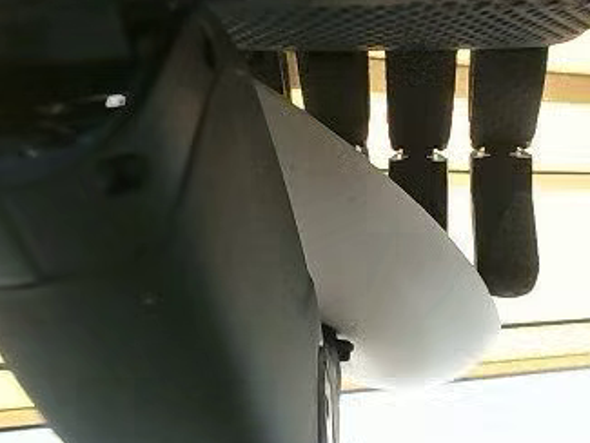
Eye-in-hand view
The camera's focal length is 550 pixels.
Which object has the greater depth, the spot at 309,167 or the spot at 503,144?
Answer: spot at 503,144
What's the camera's distance to the spot at 171,382 in centimeters? Number only.
Answer: 6.4
i need the depth for the spot at 97,256
(Unit: centimeters) Number only.
Answer: 5.4
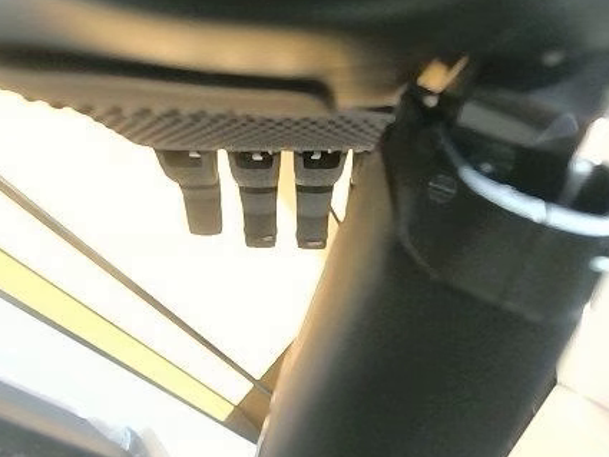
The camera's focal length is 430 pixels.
Which object has the greater depth, the spot at 485,328 or the spot at 12,353?
Answer: spot at 12,353
What's the camera's distance to the spot at 370,311 in centimeters? Number only.
Answer: 6.3
i need the depth for the spot at 371,219
(Unit: centimeters) Number only.
Answer: 6.2
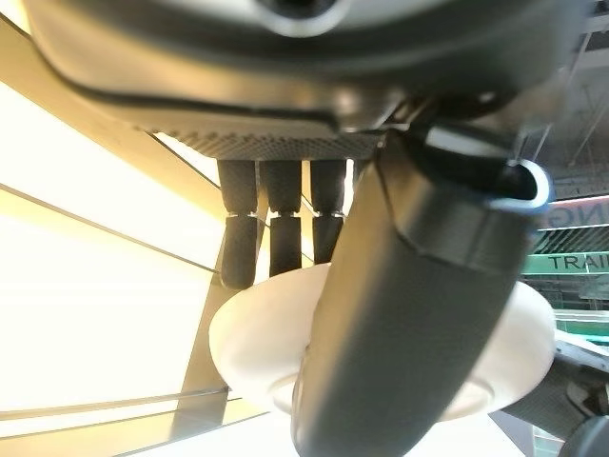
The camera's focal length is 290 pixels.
What's the camera's distance to the spot at 212,136 in centimeters? Number only.
Answer: 6.9
i need the depth for the spot at 484,200
(Unit: centimeters) Number only.
Answer: 5.3
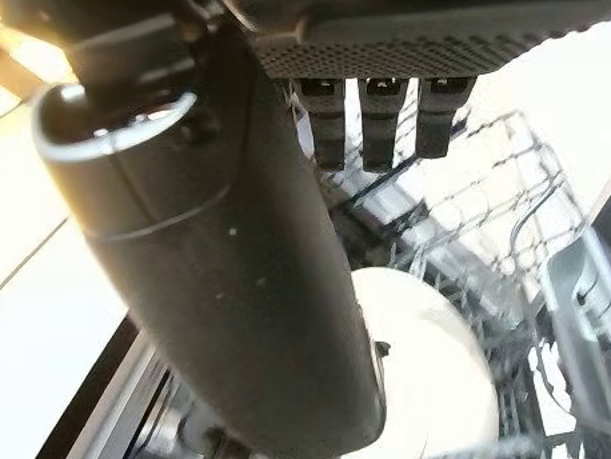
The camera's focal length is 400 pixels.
What's the camera's distance to the spot at 238,270 in centimeters? Number only.
Answer: 6.8
i need the depth for the spot at 147,252
(Unit: centimeters) Number only.
Answer: 6.6
